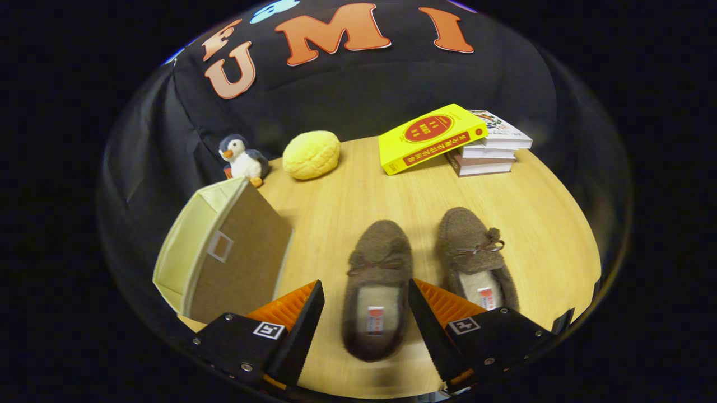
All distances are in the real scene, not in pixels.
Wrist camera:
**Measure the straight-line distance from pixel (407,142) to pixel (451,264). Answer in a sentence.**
Between pixel (407,142) and pixel (451,264), the distance is 329 mm.

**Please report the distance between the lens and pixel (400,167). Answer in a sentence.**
Measured from the camera, pixel (400,167) is 399 mm away.

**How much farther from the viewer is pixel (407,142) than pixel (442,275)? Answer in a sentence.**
The offset in depth of pixel (407,142) relative to pixel (442,275) is 165 mm.

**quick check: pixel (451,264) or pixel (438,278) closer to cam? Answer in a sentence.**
Between pixel (438,278) and pixel (451,264), the nearer to the camera turns out to be pixel (451,264).

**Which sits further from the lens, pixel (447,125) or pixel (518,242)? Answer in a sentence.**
Of pixel (518,242) and pixel (447,125), the more distant from the viewpoint is pixel (447,125).

